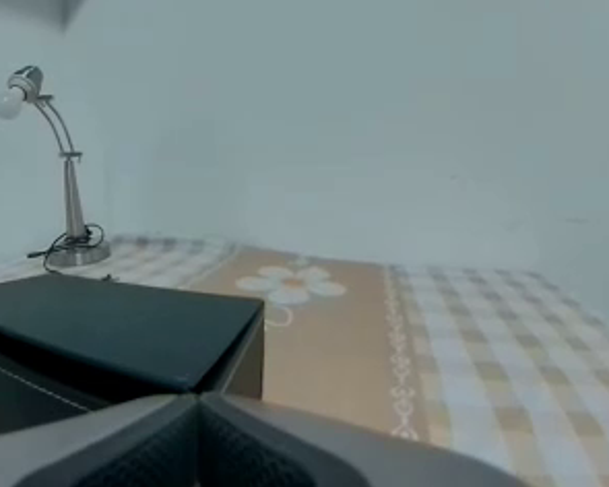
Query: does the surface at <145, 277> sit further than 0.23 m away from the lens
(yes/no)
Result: yes
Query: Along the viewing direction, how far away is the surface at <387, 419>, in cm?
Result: 24
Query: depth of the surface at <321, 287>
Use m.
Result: 0.51
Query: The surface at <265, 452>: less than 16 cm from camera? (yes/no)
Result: yes
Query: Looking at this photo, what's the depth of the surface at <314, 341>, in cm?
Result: 35
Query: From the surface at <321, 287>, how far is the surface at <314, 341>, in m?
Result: 0.17
